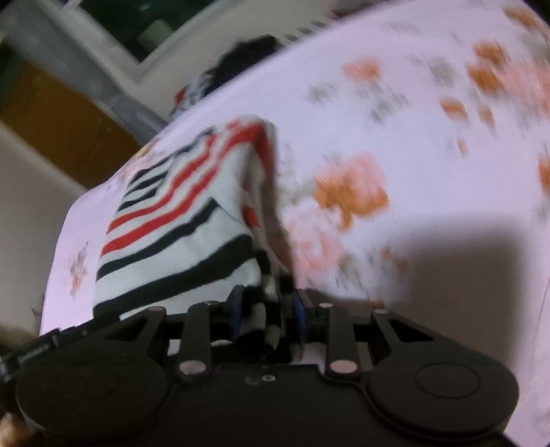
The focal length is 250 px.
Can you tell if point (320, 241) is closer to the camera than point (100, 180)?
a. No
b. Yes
b. Yes
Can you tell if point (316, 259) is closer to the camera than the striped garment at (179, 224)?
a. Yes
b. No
a. Yes
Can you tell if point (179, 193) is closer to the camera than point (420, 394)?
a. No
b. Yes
a. No
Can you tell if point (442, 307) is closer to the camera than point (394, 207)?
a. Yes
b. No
a. Yes
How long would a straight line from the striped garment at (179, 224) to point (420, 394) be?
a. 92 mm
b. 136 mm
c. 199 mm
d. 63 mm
c. 199 mm
